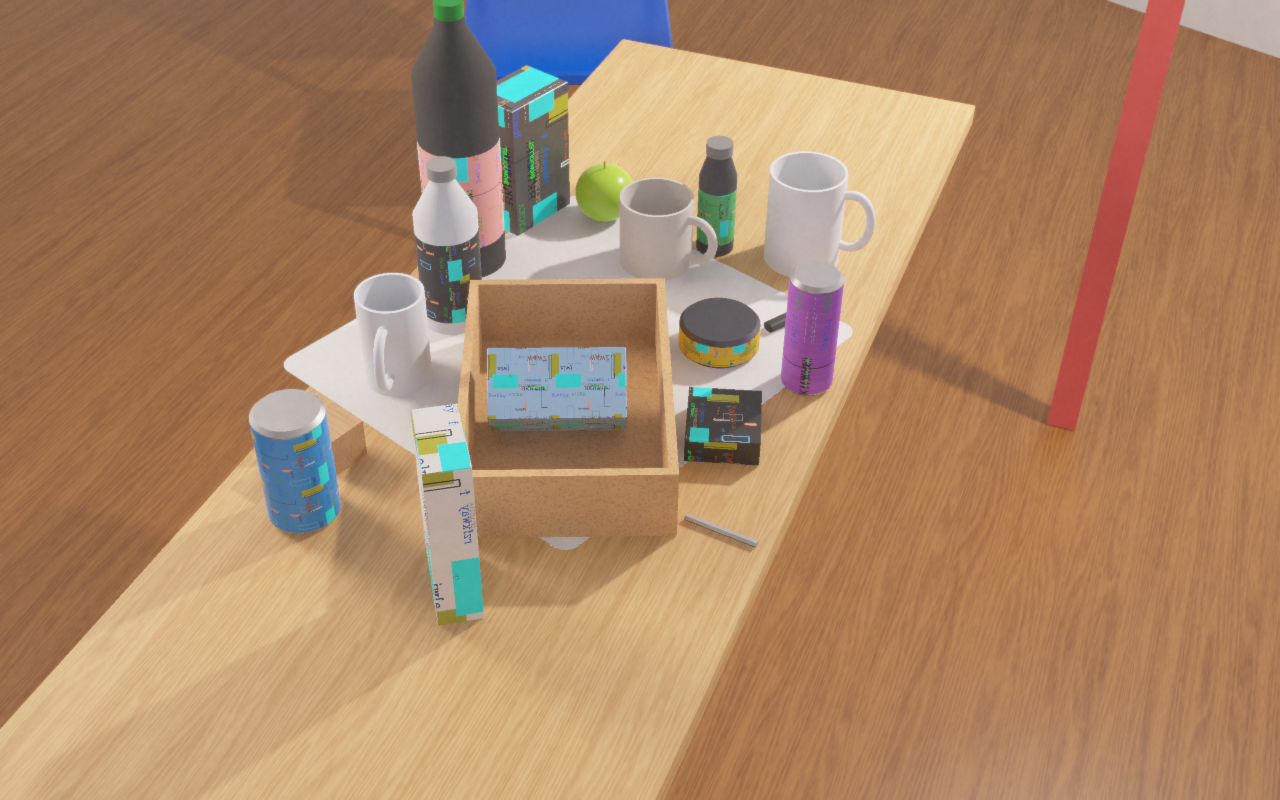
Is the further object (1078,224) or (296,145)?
(296,145)

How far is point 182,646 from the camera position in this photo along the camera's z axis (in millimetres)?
1260

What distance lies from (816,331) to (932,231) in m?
2.044

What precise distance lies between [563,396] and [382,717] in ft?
1.163

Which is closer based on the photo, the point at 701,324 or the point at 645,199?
the point at 701,324

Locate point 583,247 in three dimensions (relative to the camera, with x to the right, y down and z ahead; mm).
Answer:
(-65, -175, 1727)

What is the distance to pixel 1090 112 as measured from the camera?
3.865m

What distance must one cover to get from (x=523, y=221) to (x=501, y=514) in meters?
0.502

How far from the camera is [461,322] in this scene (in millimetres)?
1588

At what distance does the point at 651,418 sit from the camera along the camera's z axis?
148.9 cm

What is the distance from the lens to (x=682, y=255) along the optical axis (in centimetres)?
167.0

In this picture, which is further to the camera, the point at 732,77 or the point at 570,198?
the point at 732,77

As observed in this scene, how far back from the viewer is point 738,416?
1454 mm

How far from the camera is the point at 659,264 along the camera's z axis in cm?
166.3

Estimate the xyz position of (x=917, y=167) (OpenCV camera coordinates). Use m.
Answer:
(0.346, -0.290, 1.875)

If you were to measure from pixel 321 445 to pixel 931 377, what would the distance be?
1.906 m

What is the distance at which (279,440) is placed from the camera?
1.288m

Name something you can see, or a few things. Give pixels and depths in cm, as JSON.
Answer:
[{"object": "box", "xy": [533, 147], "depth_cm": 169.6}, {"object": "mug", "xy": [393, 334], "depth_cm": 146.6}]
